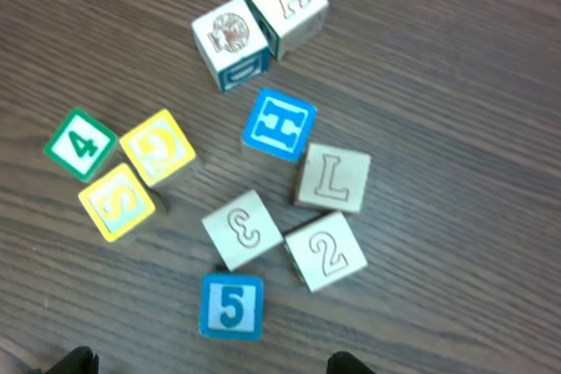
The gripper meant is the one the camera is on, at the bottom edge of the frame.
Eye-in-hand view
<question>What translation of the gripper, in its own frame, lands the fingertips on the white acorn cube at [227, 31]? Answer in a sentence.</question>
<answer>Measured from the fingertips in the gripper frame, the white acorn cube at [227, 31] lies 0.2 cm to the right, 7.4 cm up and 15.3 cm forward.</answer>
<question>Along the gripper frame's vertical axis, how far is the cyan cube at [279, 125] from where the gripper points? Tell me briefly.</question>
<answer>Go 3.2 cm up.</answer>
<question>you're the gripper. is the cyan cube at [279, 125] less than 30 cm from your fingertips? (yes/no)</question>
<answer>yes</answer>
